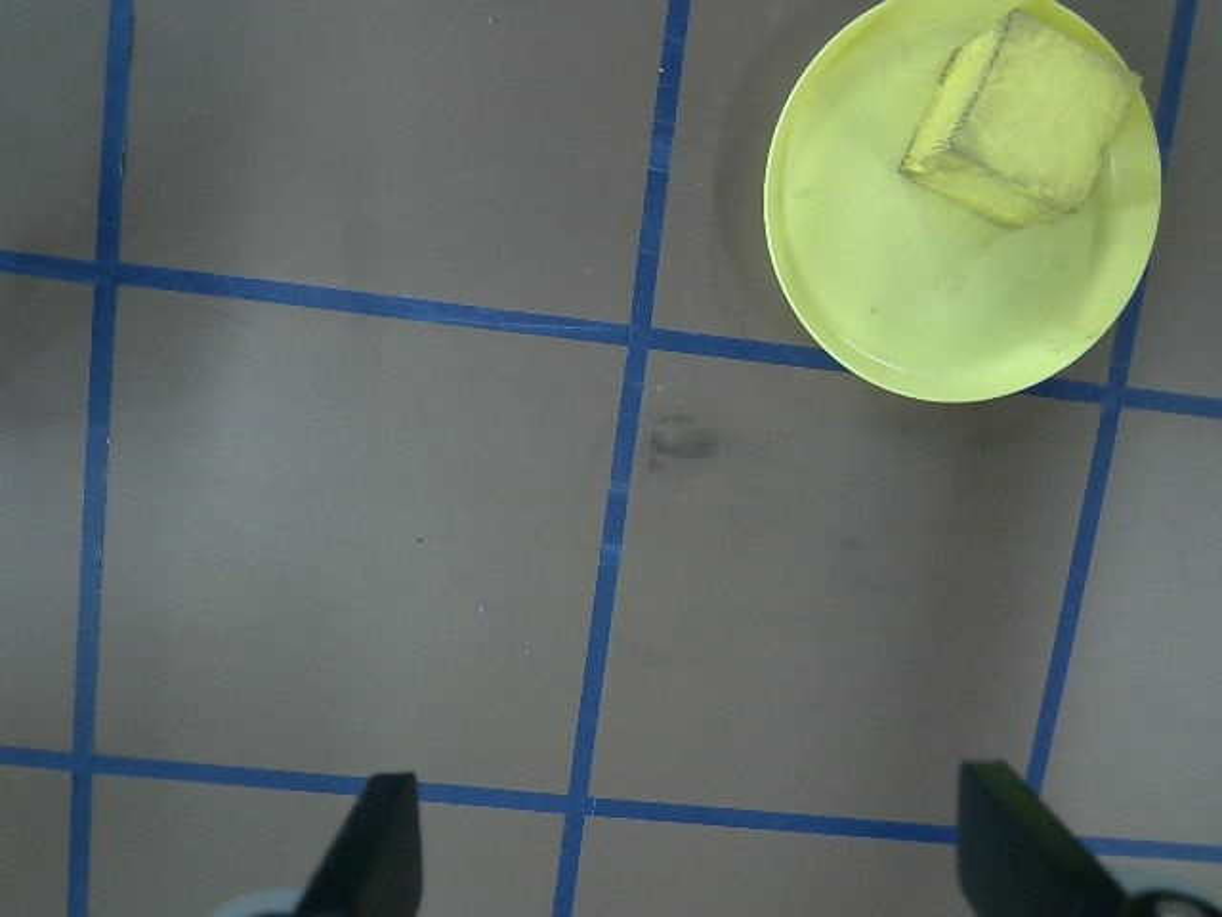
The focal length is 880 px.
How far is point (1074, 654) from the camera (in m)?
0.45
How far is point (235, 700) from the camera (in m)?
0.43
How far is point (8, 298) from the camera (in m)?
0.39
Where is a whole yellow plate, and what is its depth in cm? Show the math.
Pixel: (940, 304)
Endpoints: (800, 80), (1109, 323)
Span in pixels = sqrt((1109 - 800)**2 + (323 - 80)**2) = 393 px
Actual span ~ 18.2 cm
Depth = focal length * actual span / span in pixels = 880 * 18.2 / 393 = 40.8 cm
